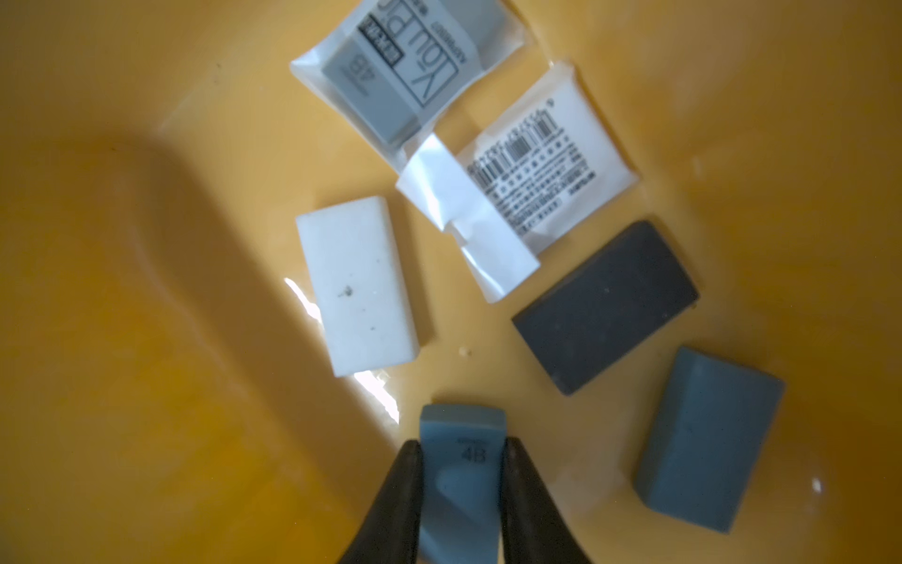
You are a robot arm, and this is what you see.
<question>How far is the white eraser near column 358, row 286 to the storage box near column 147, row 342? A rough figure will do.</question>
<answer>6 cm.</answer>
<question>For a 6 cm opening, is the white eraser near column 358, row 286 narrow enough? Reply YES or NO.</question>
<answer>YES.</answer>
<question>depth of the storage box
A rough figure will do.</question>
<answer>8 cm.</answer>
